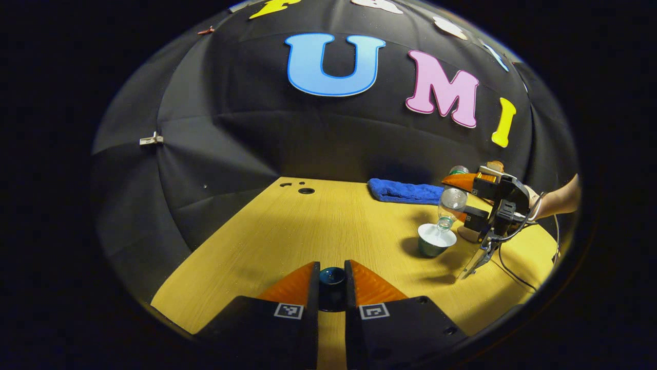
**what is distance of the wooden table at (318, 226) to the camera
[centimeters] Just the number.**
34.6

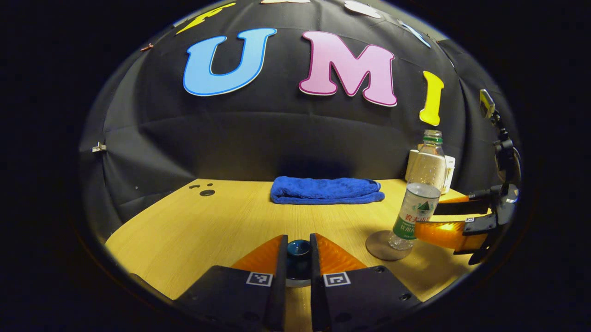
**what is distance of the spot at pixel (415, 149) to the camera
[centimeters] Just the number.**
46.2

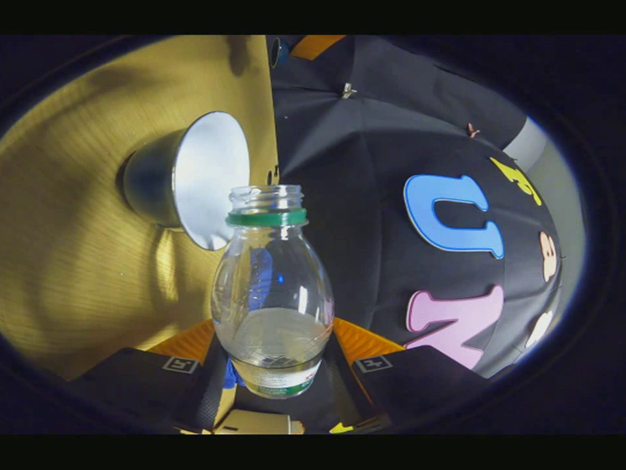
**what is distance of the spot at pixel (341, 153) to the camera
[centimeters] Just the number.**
48.4

